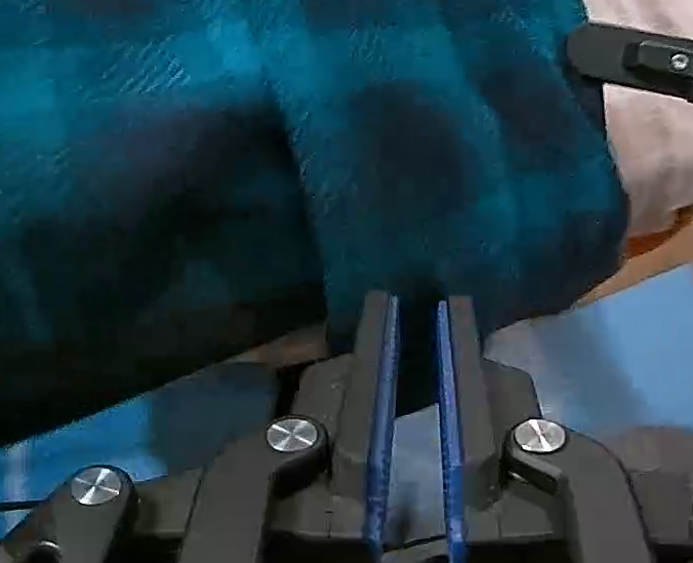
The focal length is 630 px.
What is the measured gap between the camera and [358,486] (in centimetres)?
8.3

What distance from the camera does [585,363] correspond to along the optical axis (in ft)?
2.405

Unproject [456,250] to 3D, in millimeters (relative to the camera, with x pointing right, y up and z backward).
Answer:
(29, 8, -166)

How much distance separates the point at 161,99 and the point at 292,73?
1.26 inches

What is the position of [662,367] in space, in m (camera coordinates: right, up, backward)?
(0.450, -0.143, -0.828)

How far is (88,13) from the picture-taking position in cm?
12.6

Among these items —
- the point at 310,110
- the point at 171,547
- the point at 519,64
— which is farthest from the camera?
the point at 519,64

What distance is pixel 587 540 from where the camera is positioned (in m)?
0.065

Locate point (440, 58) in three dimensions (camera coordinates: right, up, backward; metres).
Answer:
(0.026, 0.062, -0.165)

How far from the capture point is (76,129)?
116 millimetres

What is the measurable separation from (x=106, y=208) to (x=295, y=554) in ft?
0.246

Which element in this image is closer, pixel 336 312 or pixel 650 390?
pixel 336 312

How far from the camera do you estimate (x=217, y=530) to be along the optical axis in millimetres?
70

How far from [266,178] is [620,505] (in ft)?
0.336

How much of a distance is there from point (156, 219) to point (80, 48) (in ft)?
0.138

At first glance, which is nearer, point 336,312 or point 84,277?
point 84,277

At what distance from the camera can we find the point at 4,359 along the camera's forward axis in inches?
4.42

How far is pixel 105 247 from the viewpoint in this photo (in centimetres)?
11.9

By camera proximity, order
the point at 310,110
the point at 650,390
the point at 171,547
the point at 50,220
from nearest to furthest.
1. the point at 171,547
2. the point at 50,220
3. the point at 310,110
4. the point at 650,390

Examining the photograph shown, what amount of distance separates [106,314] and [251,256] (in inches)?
1.41

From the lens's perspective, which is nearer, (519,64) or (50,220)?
(50,220)

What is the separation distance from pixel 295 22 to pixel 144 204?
5.8 cm

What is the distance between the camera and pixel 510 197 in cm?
17.7
